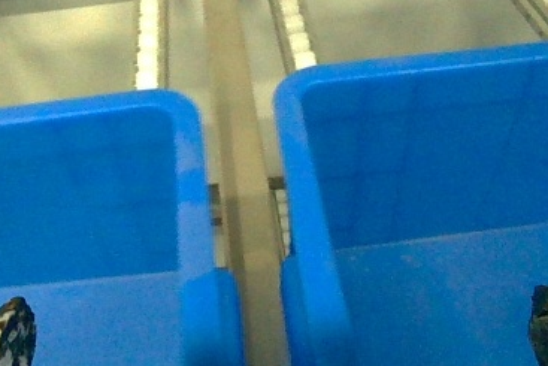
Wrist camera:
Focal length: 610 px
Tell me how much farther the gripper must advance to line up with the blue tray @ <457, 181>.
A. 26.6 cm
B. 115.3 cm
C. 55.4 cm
A
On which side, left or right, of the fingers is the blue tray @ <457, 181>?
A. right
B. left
A
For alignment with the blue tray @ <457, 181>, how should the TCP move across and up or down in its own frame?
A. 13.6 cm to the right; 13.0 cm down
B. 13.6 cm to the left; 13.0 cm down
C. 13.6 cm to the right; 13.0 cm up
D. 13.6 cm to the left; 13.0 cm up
A
